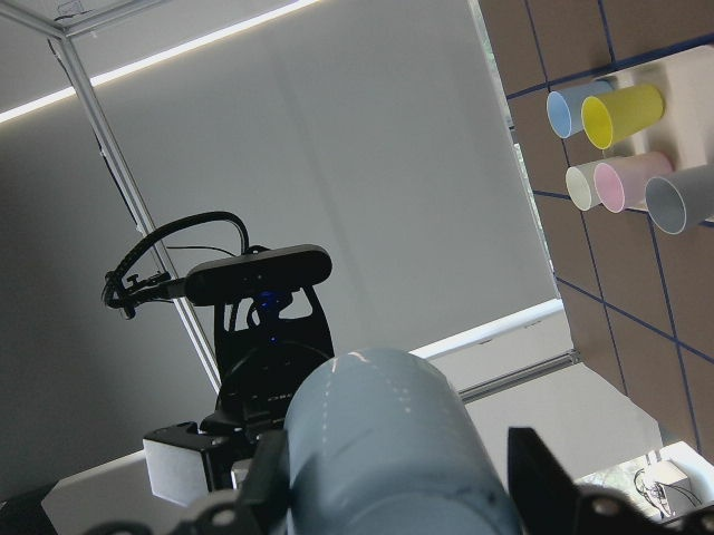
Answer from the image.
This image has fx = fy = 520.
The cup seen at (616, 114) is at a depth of 69.0 centimeters.
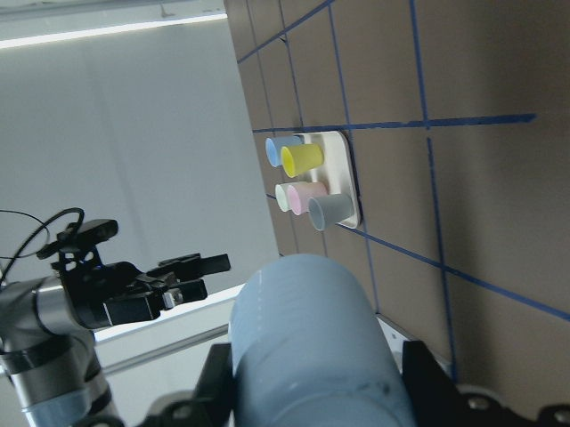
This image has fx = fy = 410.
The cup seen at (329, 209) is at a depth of 89.6 centimeters.
